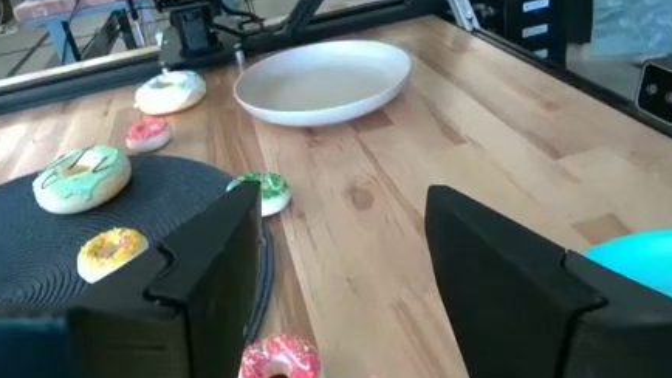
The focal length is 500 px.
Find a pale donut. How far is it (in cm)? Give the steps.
Location: (85, 177)
Endpoints: (34, 195), (128, 164)
Span in the image = sqrt((128 - 34)^2 + (195 - 164)^2) = 99 px
Physical span ≈ 8.4 cm
Distance = focal length * physical span / span in the image = 500 * 8.4 / 99 = 42.4 cm
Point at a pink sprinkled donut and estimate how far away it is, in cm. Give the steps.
Location: (147, 135)
Endpoints: (127, 134), (169, 134)
Span in the image = 169 - 127 = 42 px
Physical span ≈ 4.5 cm
Distance = focal length * physical span / span in the image = 500 * 4.5 / 42 = 53.6 cm
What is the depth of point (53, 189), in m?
0.437
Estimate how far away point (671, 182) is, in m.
0.348
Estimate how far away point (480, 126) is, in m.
0.462
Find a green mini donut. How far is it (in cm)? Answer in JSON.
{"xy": [276, 189], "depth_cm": 40.5}
